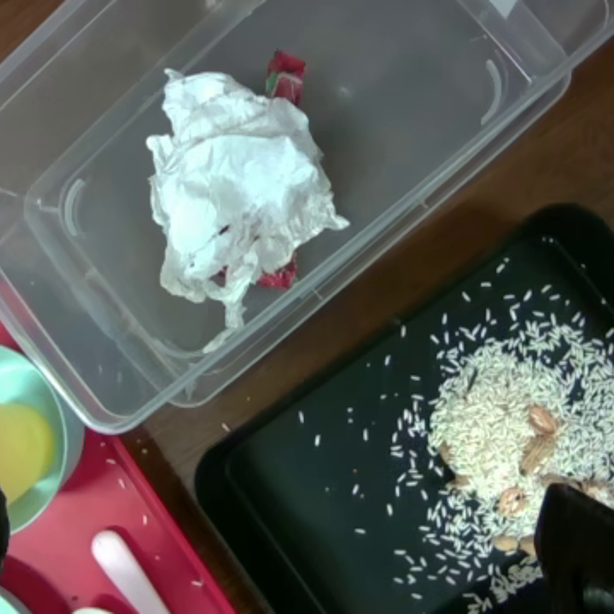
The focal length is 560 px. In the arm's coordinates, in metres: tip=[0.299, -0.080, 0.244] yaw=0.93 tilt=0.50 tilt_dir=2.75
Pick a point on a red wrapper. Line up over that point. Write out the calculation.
Red wrapper: pixel (285, 72)
Going straight down, the gripper lands at: (327, 382)
Offset right in the picture ≈ -0.023 m
Offset up in the picture ≈ 0.183 m
Picture right, in the arm's axes = (cos(yaw), sin(yaw)) = (cos(0.93), sin(0.93)) = (0.598, 0.802)
Picture up, in the arm's axes = (-sin(yaw), cos(yaw)) = (-0.802, 0.598)
Move = offset right × picture right + offset up × picture up = -0.023 × (0.598, 0.802) + 0.183 × (-0.802, 0.598) = (-0.161, 0.091) m
Target = tip + move = (0.299, -0.080) + (-0.161, 0.091) = (0.138, 0.011) m
Length of the move = √((-0.161)² + 0.091²) = 0.185 m
Already lined up (within 0.02 m)? 0.185 ≥ 0.02, so no
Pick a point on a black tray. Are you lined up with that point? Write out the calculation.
Black tray: pixel (311, 495)
Going straight down, the gripper lands at: (327, 382)
Offset right in the picture ≈ -0.010 m
Offset up in the picture ≈ -0.071 m
Picture right, in the arm's axes = (cos(yaw), sin(yaw)) = (cos(0.93), sin(0.93)) = (0.598, 0.802)
Picture up, in the arm's axes = (-sin(yaw), cos(yaw)) = (-0.802, 0.598)
Move = offset right × picture right + offset up × picture up = -0.010 × (0.598, 0.802) + (-0.071) × (-0.802, 0.598) = (0.051, -0.050) m
Target = tip + move = (0.299, -0.080) + (0.051, -0.050) = (0.350, -0.130) m
Length of the move = √(0.051² + (-0.050)²) = 0.071 m
Lined up (within 0.02 m)? 0.071 ≥ 0.02, so no
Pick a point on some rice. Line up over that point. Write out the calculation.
Rice: pixel (500, 403)
Going straight down, the gripper lands at: (327, 382)
Offset right in the picture ≈ 0.103 m
Offset up in the picture ≈ -0.011 m
Picture right, in the arm's axes = (cos(yaw), sin(yaw)) = (cos(0.93), sin(0.93)) = (0.598, 0.802)
Picture up, in the arm's axes = (-sin(yaw), cos(yaw)) = (-0.802, 0.598)
Move = offset right × picture right + offset up × picture up = 0.103 × (0.598, 0.802) + (-0.011) × (-0.802, 0.598) = (0.070, 0.076) m
Target = tip + move = (0.299, -0.080) + (0.070, 0.076) = (0.369, -0.004) m
Length of the move = √(0.070² + 0.076²) = 0.103 m
Already lined up (within 0.02 m)? 0.103 ≥ 0.02, so no
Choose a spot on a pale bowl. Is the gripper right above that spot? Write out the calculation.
Pale bowl: pixel (2, 384)
Going straight down, the gripper lands at: (327, 382)
Offset right in the picture ≈ -0.218 m
Offset up in the picture ≈ -0.005 m
Picture right, in the arm's axes = (cos(yaw), sin(yaw)) = (cos(0.93), sin(0.93)) = (0.598, 0.802)
Picture up, in the arm's axes = (-sin(yaw), cos(yaw)) = (-0.802, 0.598)
Move = offset right × picture right + offset up × picture up = -0.218 × (0.598, 0.802) + (-0.005) × (-0.802, 0.598) = (-0.126, -0.178) m
Target = tip + move = (0.299, -0.080) + (-0.126, -0.178) = (0.173, -0.258) m
Length of the move = √((-0.126)² + (-0.178)²) = 0.218 m
Lined up (within 0.02 m)? 0.218 ≥ 0.02, so no
